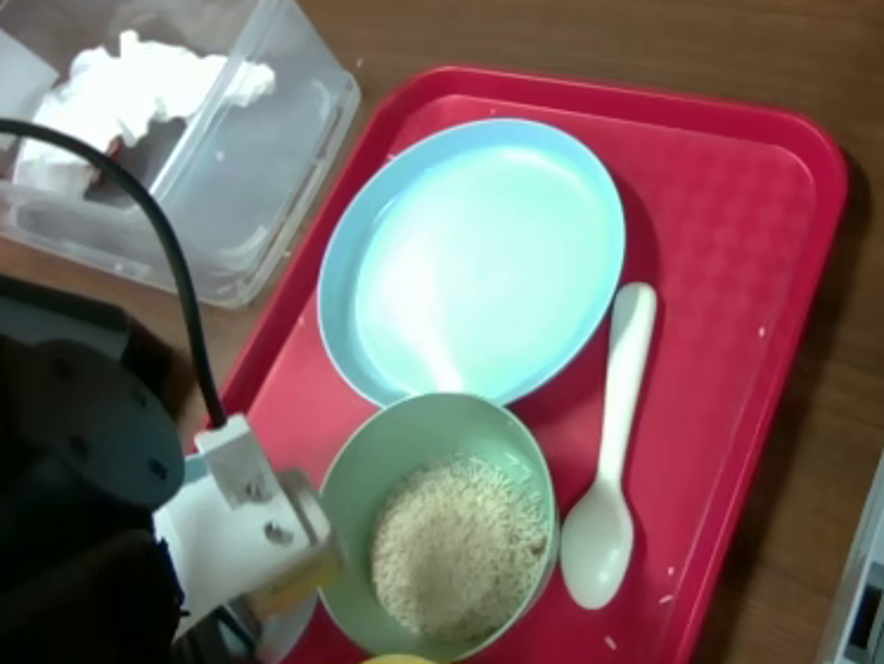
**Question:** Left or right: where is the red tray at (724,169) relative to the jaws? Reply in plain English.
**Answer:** In this image, the red tray at (724,169) sits on the gripper's right.

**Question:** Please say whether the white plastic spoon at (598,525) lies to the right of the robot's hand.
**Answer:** yep

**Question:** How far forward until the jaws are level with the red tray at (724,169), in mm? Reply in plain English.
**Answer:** Along the tool axis, the red tray at (724,169) sits beyond the tool tip by 337 mm.

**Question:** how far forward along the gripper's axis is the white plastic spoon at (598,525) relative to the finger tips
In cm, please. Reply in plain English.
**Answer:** The white plastic spoon at (598,525) lies ahead of the gripper tips, along the gripper axis, by 20.8 cm.

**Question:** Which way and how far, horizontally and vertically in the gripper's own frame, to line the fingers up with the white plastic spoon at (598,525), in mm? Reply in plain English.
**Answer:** To line the gripper up with the white plastic spoon at (598,525) in its own frame, it should move 30 mm to the right and 176 mm down.

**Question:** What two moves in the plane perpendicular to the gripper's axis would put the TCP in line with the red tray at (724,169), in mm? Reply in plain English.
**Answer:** The sideways and vertical offset from the gripper's axis to the red tray at (724,169) is 103 mm to the right and 43 mm down.

